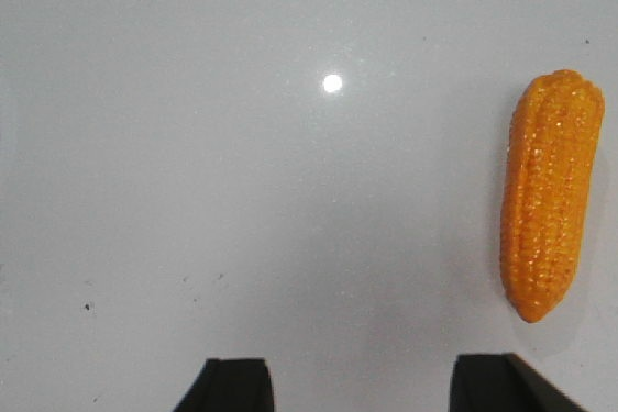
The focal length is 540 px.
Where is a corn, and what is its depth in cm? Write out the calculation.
Pixel: (558, 114)
Endpoints: (523, 318), (565, 70)
Size in pixels = sqrt((565 - 523)^2 + (318 - 70)^2) = 252 px
Actual size: about 13.3 cm
Depth = focal length * actual size / size in pixels = 540 * 13.3 / 252 = 28.5 cm
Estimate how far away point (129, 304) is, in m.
0.334
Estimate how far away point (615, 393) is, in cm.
28.4
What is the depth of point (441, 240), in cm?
31.6
